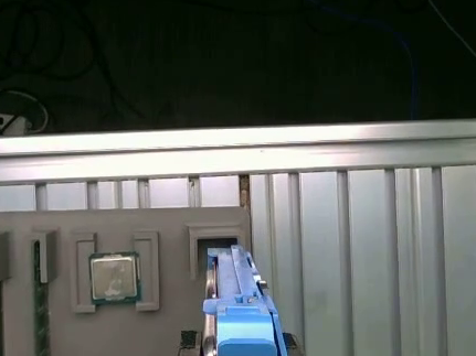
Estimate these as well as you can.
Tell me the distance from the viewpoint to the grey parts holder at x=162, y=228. 33.3 cm
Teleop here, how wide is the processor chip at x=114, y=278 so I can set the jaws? 3.7 cm
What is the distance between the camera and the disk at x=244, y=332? 12.8 cm
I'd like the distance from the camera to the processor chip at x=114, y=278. 32.2 cm
